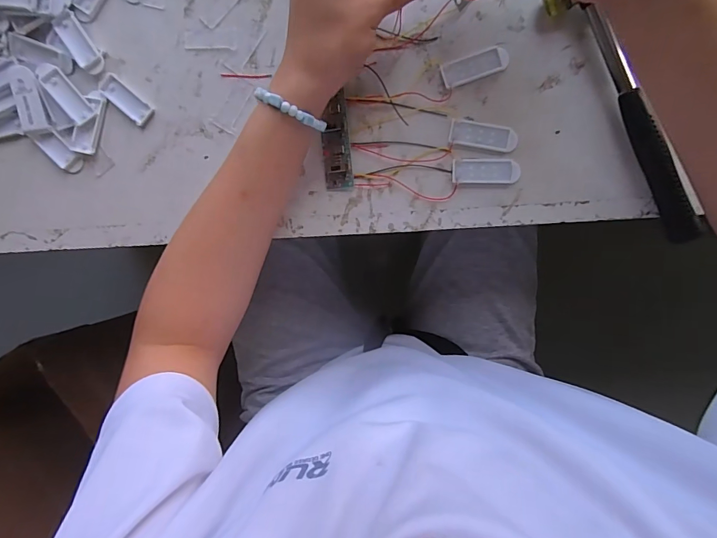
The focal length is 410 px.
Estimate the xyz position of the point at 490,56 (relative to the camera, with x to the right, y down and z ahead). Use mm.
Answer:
(112, -182, 342)

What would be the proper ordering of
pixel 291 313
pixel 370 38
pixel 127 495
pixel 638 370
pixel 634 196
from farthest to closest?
pixel 638 370 > pixel 291 313 > pixel 634 196 > pixel 370 38 > pixel 127 495

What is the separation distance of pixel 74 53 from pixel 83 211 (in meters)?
0.141

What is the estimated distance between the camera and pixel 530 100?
349mm

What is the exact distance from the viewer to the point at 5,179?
15.22 inches

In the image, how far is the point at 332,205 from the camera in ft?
1.199

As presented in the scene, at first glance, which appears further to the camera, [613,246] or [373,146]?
[613,246]

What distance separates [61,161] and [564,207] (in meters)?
0.457

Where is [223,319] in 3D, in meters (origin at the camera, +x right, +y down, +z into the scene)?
(-0.109, 0.040, 0.329)

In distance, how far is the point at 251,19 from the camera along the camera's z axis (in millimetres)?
355

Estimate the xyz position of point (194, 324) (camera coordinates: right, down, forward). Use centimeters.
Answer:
(-12.3, 4.1, 30.5)

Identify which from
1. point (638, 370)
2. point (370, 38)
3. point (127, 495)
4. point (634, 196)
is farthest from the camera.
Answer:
point (638, 370)

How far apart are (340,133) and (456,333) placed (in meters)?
0.298

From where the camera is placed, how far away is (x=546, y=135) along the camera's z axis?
1.148 ft

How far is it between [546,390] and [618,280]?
1.304 ft

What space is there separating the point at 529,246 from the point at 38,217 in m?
0.535

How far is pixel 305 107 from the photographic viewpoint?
0.941 ft

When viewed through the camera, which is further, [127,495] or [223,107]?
[223,107]

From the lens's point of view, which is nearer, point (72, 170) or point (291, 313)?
point (72, 170)

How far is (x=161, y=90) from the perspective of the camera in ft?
1.204

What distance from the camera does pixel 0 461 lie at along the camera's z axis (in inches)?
32.71

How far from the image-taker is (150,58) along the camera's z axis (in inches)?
14.35

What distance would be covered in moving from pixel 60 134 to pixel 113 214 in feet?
0.284
